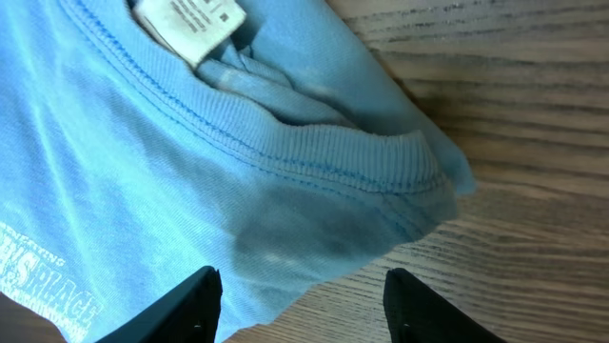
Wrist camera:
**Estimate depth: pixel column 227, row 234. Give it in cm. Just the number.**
11.8

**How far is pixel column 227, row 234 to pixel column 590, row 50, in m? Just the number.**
0.138

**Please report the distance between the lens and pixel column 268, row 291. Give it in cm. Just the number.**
12.6

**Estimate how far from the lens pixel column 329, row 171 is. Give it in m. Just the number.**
0.106

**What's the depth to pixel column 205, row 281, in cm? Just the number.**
8.2

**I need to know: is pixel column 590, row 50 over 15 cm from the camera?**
nope

